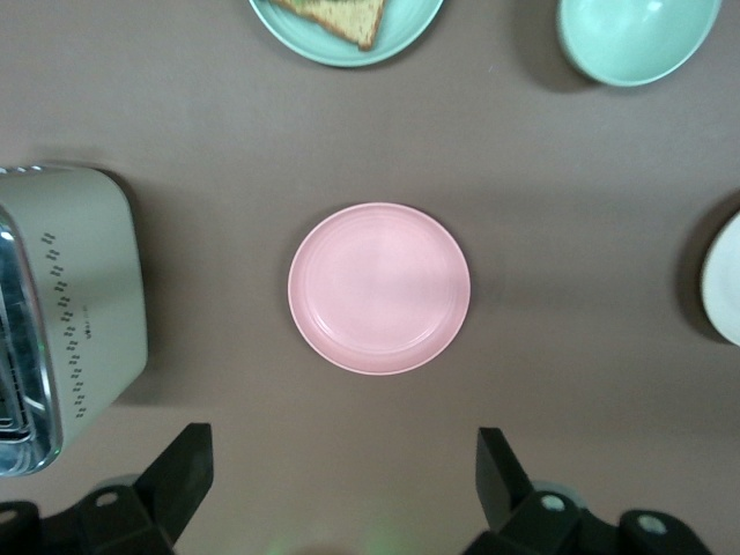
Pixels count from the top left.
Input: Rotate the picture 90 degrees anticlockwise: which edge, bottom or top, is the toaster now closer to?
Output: bottom
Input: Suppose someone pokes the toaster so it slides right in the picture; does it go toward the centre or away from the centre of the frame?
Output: toward the centre
